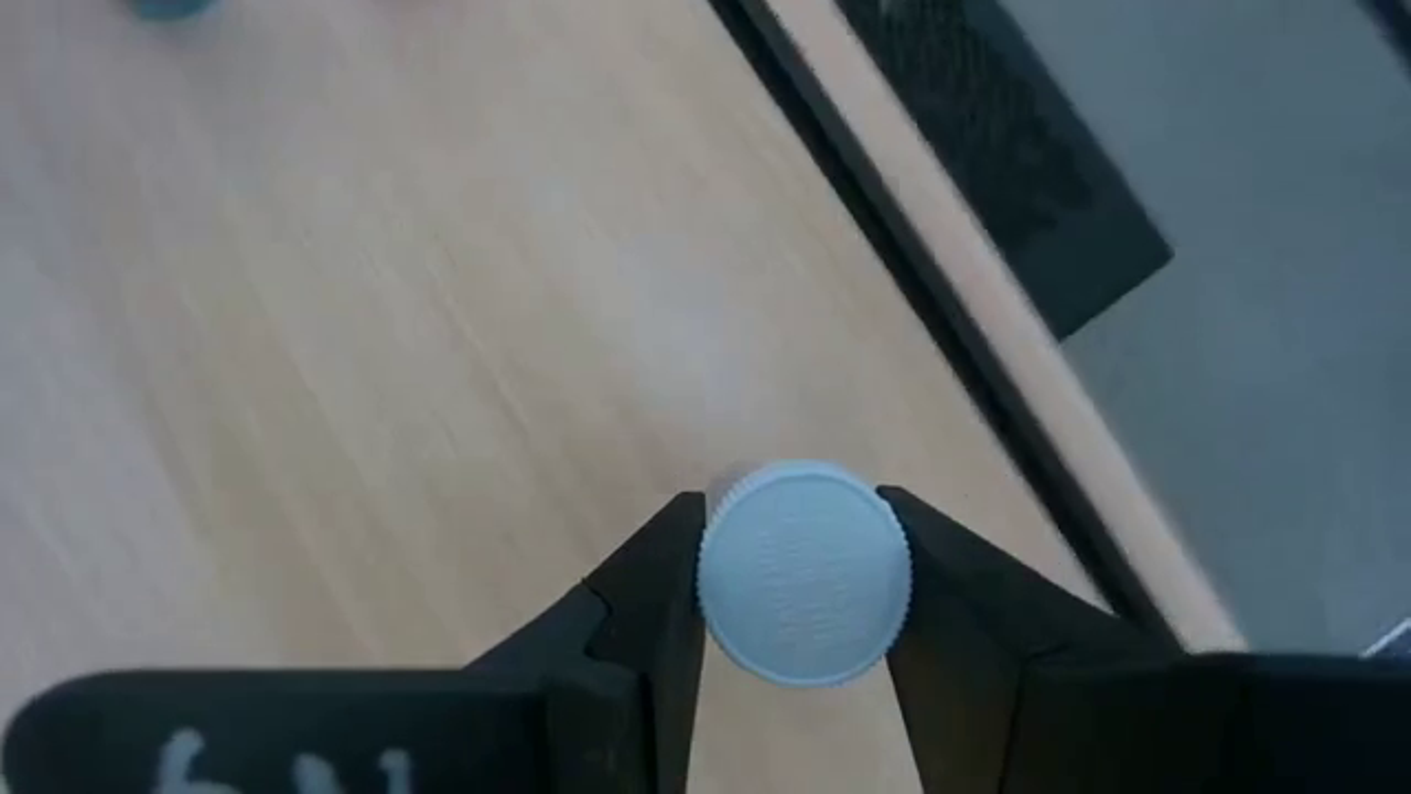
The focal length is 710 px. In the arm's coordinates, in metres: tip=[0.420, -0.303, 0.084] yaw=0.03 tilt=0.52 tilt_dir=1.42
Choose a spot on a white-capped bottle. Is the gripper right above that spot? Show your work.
White-capped bottle: at (803, 572)
Spot straight below the gripper: (782, 521)
Gap right in the picture ≈ -0.003 m
Gap up in the picture ≈ -0.006 m
Picture right, in the arm's axes = (cos(yaw), sin(yaw)) = (cos(0.03), sin(0.03)) = (1.000, 0.030)
Picture up, in the arm's axes = (-sin(yaw), cos(yaw)) = (-0.030, 1.000)
Move = gap right × picture right + gap up × picture up = -0.003 × (1.000, 0.030) + (-0.006) × (-0.030, 1.000) = (-0.003, -0.006) m
New position = tip + move = (0.420, -0.303) + (-0.003, -0.006) = (0.417, -0.309) m
Distance to move = √((-0.003)² + (-0.006)²) = 0.007 m
Lined up (within 0.02 m)? 0.007 < 0.02, so yes
